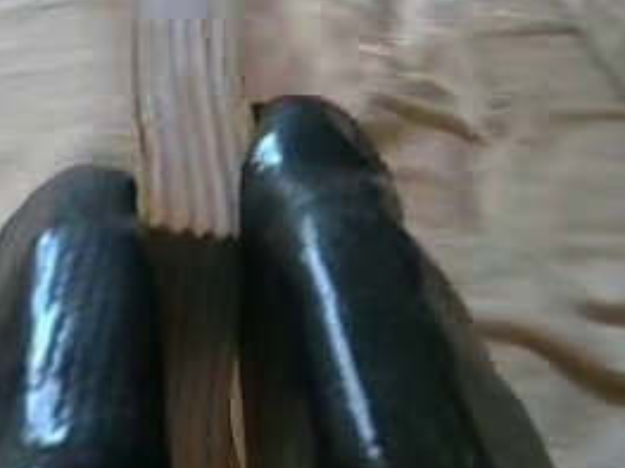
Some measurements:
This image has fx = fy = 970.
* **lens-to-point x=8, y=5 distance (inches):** 21.7
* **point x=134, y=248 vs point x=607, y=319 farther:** point x=607, y=319
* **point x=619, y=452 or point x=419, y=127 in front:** point x=619, y=452
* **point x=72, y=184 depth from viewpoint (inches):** 2.9
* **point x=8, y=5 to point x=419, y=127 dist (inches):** 10.1
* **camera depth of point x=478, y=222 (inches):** 17.1
